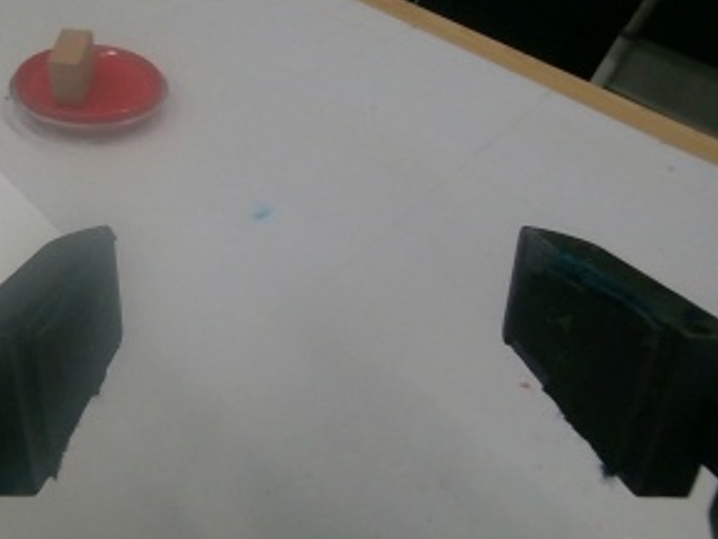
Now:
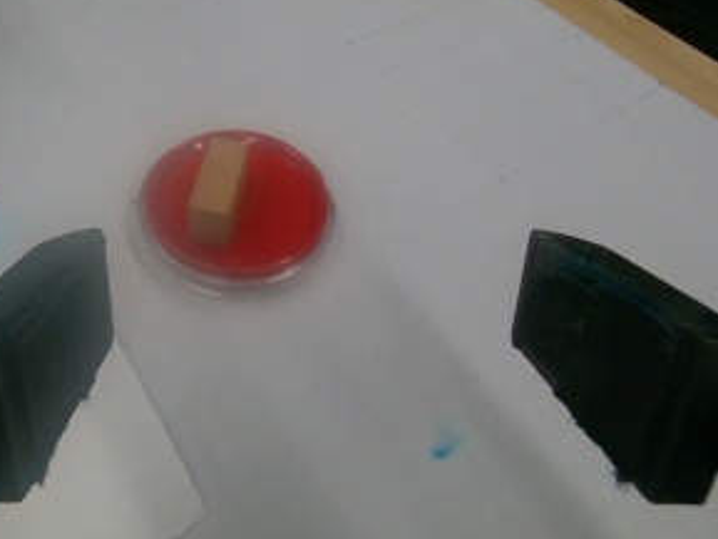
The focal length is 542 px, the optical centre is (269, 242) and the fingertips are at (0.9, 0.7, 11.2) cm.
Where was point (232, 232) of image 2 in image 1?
[86, 92]
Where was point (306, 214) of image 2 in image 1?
[146, 85]
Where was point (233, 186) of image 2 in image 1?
[81, 48]
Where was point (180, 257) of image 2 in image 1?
[46, 113]
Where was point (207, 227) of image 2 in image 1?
[64, 82]
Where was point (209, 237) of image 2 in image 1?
[69, 95]
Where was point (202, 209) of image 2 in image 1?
[59, 63]
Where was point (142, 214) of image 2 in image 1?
[15, 101]
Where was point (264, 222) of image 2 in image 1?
[112, 92]
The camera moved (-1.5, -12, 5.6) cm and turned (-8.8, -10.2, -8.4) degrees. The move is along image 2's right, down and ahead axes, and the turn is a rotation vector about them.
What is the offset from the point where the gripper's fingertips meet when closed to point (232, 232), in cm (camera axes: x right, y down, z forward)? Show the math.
Same point in image 1: (86, 92)
Lens distortion: small
Corrected for the turn = (86, 92) rotated by (8.8, 10.2, 8.4) degrees = (211, -13)
Disparity in y = -13 − 232 = -245 px
Pixels from centre = -13 − 242 = -255 px
Depth = (focal length × move down − pixels from centre × move ahead) / disparity = (542 × (-12) − (-255) × 5.6) / (-245) = (-6504 − (-1428)) / (-245) = -5076 / (-245) = 20.7 cm
Right of the camera = (x − centre x) × depth / focal length = (232 − 269) × 20.7 / 542 = -1.4 cm
Down from the camera = (y − centre y) × depth / focal length = (232 − 242) × 20.7 / 542 = -0.4 cm
Offset = (right, down, depth) − fingertips = (-1.4, -0.4, 20.7) − (0.9, 0.7, 11.2) = (-2.3, -1.1, 9.5) cm
Would closing now pinch that exact spot? no
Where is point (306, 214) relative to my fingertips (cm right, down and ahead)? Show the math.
Same point in image 1: (146, 85)
Lens distortion: small
Corrected for the turn = (146, 85) rotated by (8.8, 10.2, 8.4) degrees = (271, -16)
Disparity in y = -16 − 214 = -230 px
Pixels from centre = -16 − 242 = -258 px
Depth = (focal length × move down − pixels from centre × move ahead) / disparity = (542 × (-12) − (-258) × 5.6) / (-230) = (-6504 − (-1444.8)) / (-230) = -5059.2 / (-230) = 22.0 cm
Right of the camera = (x − centre x) × depth / focal length = (306 − 269) × 22.0 / 542 = 1.5 cm
Down from the camera = (y − centre y) × depth / focal length = (214 − 242) × 22.0 / 542 = -1.1 cm
Offset = (right, down, depth) − fingertips = (1.5, -1.1, 22.0) − (0.9, 0.7, 11.2) = (0.6, -1.8, 10.8) cm
Would closing now pinch that exact spot? no
